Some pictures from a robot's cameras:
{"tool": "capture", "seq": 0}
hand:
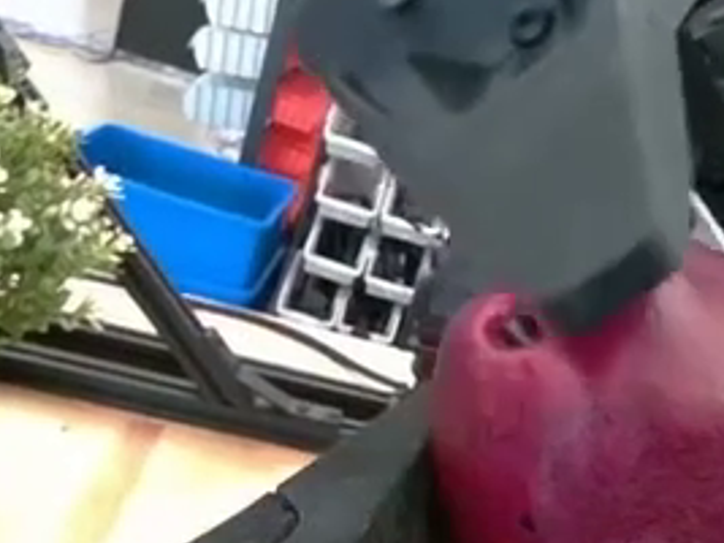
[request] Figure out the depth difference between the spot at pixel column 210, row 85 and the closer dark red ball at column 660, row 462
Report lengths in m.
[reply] Roughly 2.7m.
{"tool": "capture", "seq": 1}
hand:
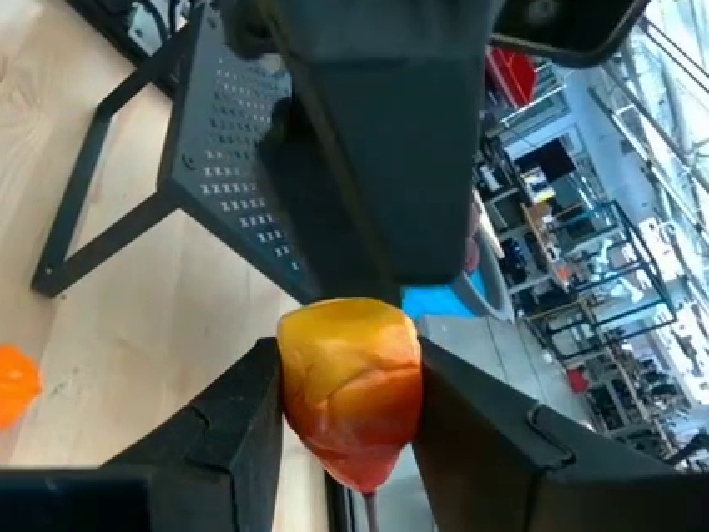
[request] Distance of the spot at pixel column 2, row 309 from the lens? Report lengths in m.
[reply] Roughly 0.3m.
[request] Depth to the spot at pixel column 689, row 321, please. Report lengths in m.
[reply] Roughly 5.1m.
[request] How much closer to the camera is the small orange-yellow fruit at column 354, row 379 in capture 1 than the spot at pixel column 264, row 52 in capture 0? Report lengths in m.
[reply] 2.6m.
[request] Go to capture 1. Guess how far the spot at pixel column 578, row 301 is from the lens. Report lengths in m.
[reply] Roughly 5.7m.
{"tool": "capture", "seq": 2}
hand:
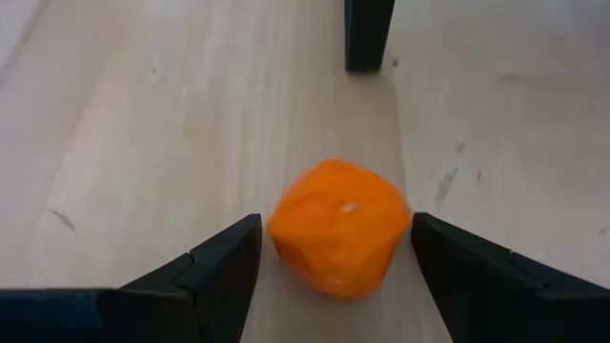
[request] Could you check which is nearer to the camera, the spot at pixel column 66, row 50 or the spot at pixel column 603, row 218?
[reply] The spot at pixel column 603, row 218.
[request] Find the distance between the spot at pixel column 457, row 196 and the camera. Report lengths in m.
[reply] Roughly 0.1m.
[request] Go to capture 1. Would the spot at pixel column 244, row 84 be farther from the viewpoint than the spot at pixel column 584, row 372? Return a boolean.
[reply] False
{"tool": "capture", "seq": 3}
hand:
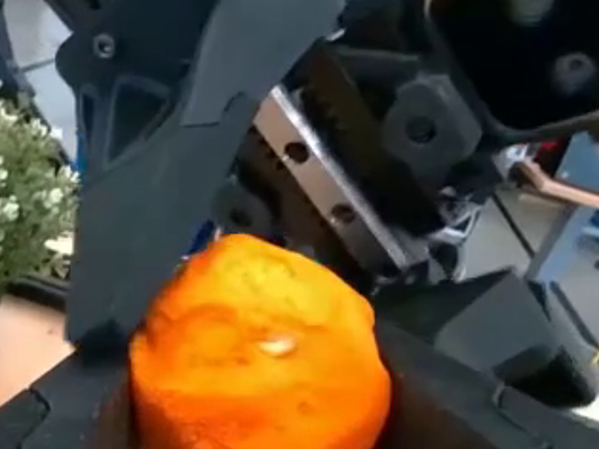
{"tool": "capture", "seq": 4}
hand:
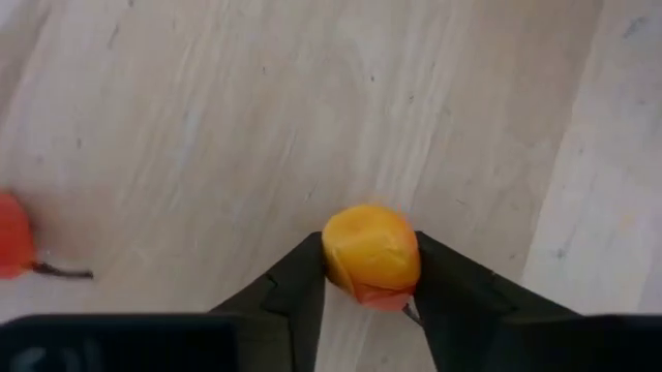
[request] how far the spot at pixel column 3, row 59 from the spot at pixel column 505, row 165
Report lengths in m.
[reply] Roughly 0.2m.
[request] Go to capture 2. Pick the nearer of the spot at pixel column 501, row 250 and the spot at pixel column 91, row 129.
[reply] The spot at pixel column 501, row 250.
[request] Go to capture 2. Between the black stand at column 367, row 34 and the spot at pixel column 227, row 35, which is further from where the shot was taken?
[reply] The spot at pixel column 227, row 35.
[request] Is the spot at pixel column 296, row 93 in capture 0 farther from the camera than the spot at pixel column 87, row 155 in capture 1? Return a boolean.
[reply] True
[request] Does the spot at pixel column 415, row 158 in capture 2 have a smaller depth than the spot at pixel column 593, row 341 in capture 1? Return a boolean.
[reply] True
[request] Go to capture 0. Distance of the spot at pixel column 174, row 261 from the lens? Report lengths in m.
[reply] Roughly 2.2m.
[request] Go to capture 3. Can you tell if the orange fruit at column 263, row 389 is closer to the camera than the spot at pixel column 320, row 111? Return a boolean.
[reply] True
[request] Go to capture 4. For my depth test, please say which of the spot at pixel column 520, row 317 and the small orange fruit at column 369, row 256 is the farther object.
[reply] The small orange fruit at column 369, row 256.
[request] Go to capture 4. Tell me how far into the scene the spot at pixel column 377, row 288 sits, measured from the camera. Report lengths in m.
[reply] Roughly 0.1m.
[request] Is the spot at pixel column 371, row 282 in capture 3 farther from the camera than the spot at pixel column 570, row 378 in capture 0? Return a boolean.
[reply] True
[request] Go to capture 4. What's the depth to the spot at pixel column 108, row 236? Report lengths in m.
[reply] Roughly 0.1m.
